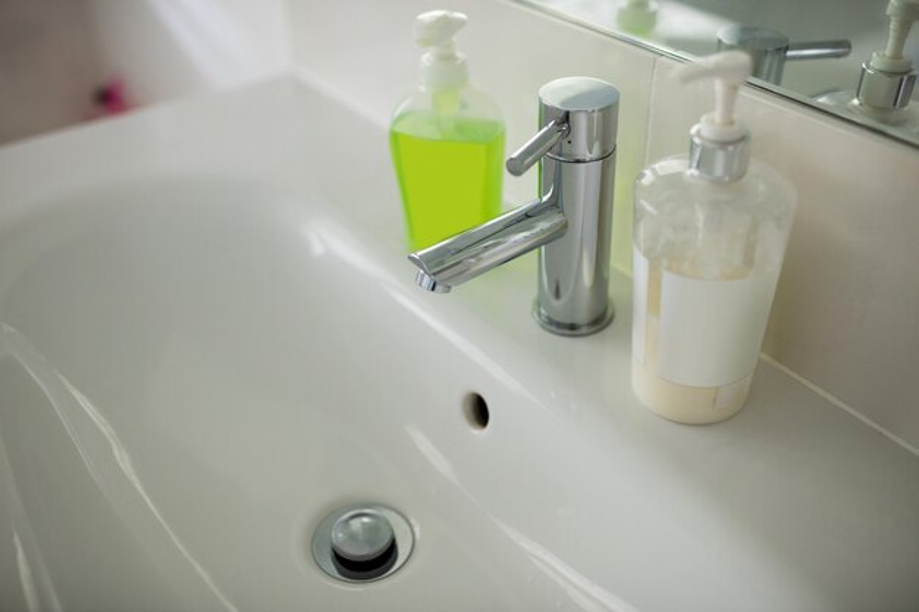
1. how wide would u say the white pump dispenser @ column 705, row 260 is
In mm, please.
Around 74 millimetres
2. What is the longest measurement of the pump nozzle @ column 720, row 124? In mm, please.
Around 62 millimetres
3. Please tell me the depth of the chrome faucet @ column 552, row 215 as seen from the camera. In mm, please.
Around 782 millimetres
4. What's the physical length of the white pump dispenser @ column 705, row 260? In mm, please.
Around 190 millimetres
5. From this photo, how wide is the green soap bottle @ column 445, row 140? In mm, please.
Around 68 millimetres
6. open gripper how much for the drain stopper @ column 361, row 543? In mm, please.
Around 61 millimetres
